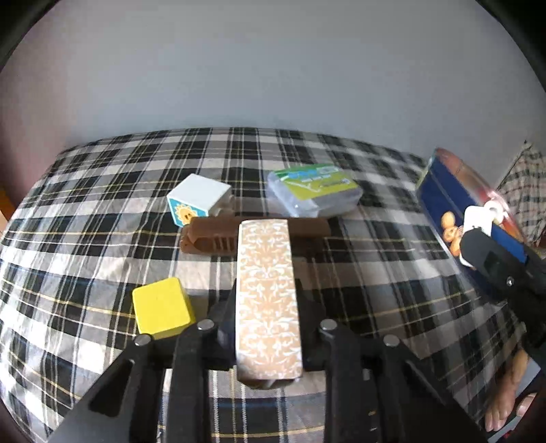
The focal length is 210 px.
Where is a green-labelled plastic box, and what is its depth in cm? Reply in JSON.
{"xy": [314, 194], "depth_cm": 16.4}
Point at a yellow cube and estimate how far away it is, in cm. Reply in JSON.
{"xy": [162, 307], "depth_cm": 9.4}
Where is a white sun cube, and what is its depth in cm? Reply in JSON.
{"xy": [197, 199], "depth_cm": 13.8}
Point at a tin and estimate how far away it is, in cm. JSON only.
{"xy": [444, 197], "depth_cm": 17.5}
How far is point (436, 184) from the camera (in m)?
0.189
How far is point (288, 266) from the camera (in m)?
0.091
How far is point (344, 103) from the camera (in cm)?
27.9
